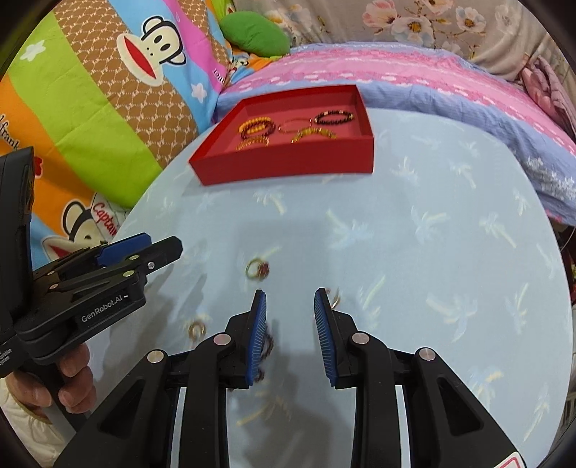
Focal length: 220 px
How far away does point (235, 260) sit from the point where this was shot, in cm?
Around 21.9 centimetres
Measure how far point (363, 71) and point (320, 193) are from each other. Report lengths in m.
Around 0.468 metres
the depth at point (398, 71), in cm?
Around 42.8 centimetres
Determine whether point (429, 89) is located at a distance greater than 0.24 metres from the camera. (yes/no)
Yes
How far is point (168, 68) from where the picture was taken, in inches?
Around 13.3 inches
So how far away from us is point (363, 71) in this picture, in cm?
Around 43.7 centimetres
